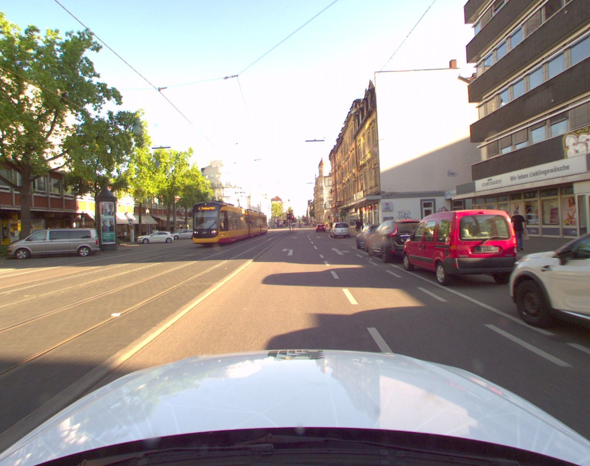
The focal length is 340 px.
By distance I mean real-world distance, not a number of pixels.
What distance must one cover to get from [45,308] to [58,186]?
3495 cm

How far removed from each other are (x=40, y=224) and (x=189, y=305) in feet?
125

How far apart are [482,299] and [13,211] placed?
36.5m

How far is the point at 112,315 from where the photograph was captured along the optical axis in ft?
21.4

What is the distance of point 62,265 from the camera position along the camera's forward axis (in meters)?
20.4

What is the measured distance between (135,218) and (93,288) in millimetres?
46457

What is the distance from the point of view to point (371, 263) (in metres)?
13.8

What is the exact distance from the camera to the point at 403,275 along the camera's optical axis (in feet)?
34.7

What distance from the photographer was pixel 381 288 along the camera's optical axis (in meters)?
8.53

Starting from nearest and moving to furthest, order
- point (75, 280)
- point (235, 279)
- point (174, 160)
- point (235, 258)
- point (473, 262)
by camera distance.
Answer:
1. point (473, 262)
2. point (235, 279)
3. point (75, 280)
4. point (235, 258)
5. point (174, 160)

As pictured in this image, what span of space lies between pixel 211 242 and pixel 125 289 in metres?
16.0

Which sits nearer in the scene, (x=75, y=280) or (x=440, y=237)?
(x=440, y=237)

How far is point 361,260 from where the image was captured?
14882mm

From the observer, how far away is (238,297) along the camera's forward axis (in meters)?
7.95

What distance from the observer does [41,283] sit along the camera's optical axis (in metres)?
12.5

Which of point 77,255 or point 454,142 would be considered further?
point 454,142

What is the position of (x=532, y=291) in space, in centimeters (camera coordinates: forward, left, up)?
(502, -346, -84)

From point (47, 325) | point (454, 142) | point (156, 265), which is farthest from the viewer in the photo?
point (454, 142)

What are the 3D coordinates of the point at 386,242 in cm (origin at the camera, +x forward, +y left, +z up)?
(1306, -349, -35)

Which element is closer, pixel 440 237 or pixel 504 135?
pixel 440 237

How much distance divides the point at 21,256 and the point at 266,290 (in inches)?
837

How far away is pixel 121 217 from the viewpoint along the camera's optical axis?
48.5m

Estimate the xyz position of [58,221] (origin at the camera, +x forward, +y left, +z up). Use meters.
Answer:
(40.15, 28.20, 1.37)
